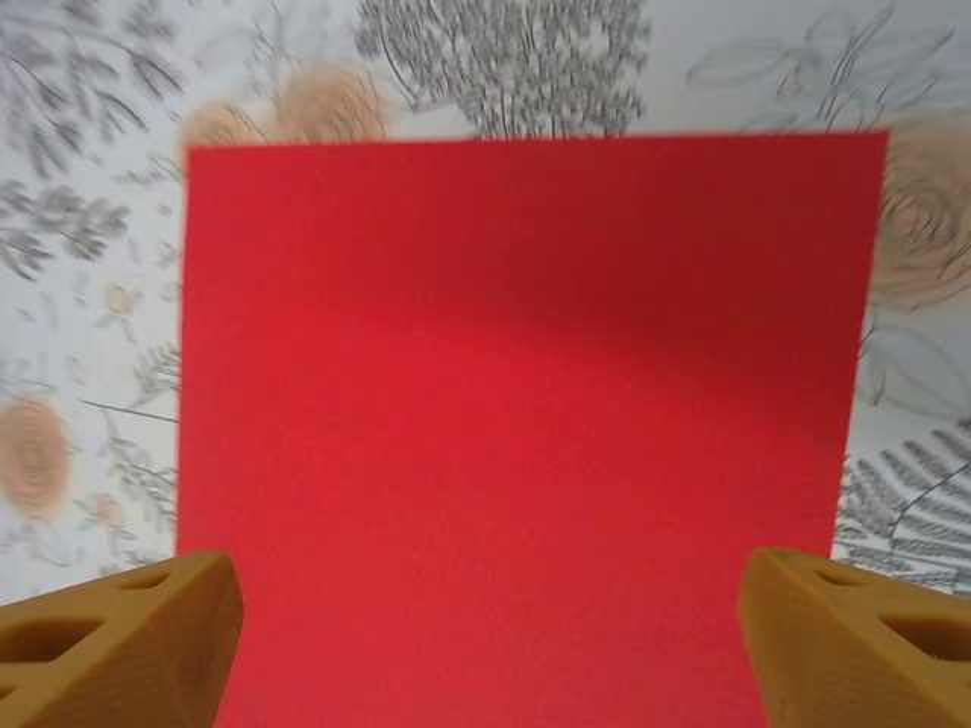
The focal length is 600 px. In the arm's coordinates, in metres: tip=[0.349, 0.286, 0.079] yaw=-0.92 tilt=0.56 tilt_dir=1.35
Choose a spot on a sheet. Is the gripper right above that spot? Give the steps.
Sheet: at (516, 410)
Spot straight below the gripper: (584, 487)
Offset right in the image ≈ -0.018 m
Offset up in the image ≈ 0.019 m
Image right, in the arm's axes = (cos(yaw), sin(yaw)) = (cos(-0.92), sin(-0.92)) = (0.606, -0.796)
Image up, in the arm's axes = (-sin(yaw), cos(yaw)) = (0.796, 0.606)
Move = offset right × image right + offset up × image up = -0.018 × (0.606, -0.796) + 0.019 × (0.796, 0.606) = (0.004, 0.026) m
Goal = tip + move = (0.349, 0.286) + (0.004, 0.026) = (0.353, 0.312) m
Distance to move = √(0.004² + 0.026²) = 0.026 m
Lined up (within 0.02 m)? 0.026 ≥ 0.02, so no
